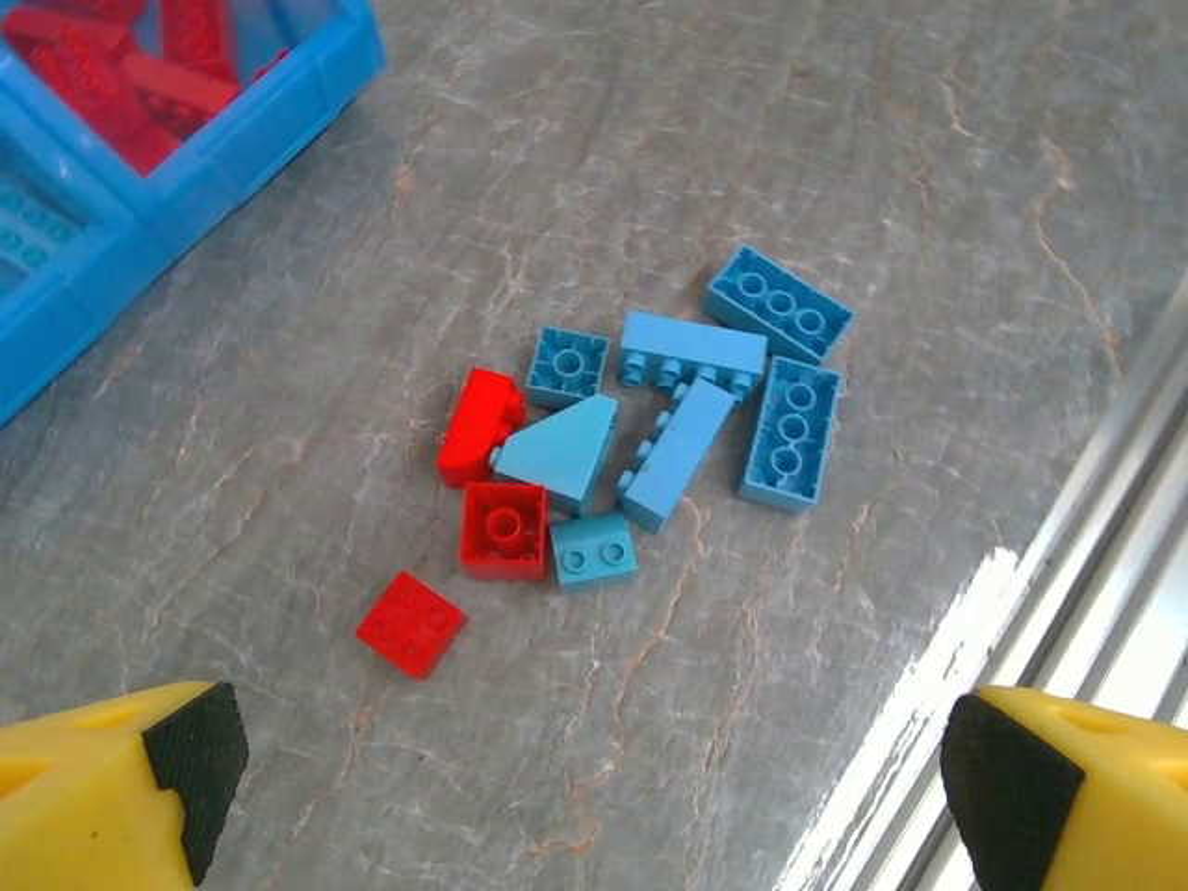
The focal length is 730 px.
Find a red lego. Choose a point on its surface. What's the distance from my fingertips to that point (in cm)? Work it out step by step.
Where the fingertips would meet: pixel (594, 717), depth ~ 9.4 cm
Red lego: pixel (492, 409), depth ~ 31.2 cm
Ahead = object depth - fingertip depth = 31.2 - 9.4 = 21.8 cm
Right of the fingertips ~ -4.0 cm
Down from the fingertips ~ -5.1 cm
Total distance = sqrt(ahead**2 + right**2 + down**2) = sqrt(21.8**2 + (-4.0)**2 + (-5.1)**2) = 22.7 cm
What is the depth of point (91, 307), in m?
0.319
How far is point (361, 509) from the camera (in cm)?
32.7
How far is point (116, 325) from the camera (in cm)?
35.7
